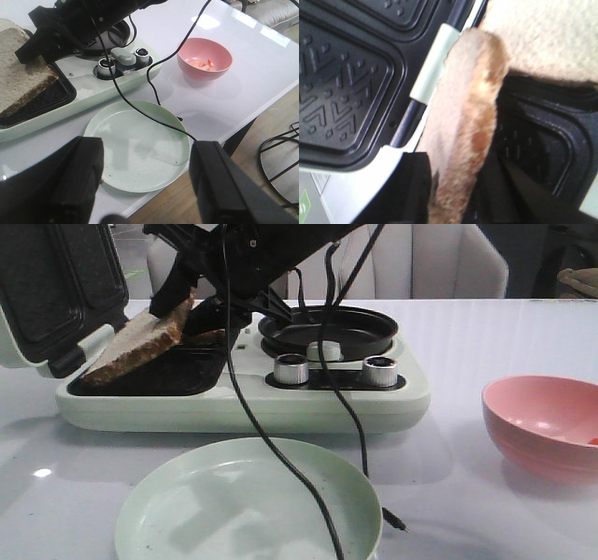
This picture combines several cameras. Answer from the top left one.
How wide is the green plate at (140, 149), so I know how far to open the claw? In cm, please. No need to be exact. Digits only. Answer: 18
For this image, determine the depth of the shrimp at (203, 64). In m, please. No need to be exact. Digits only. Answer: 0.59
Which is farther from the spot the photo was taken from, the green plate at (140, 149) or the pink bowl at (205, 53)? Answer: pink bowl
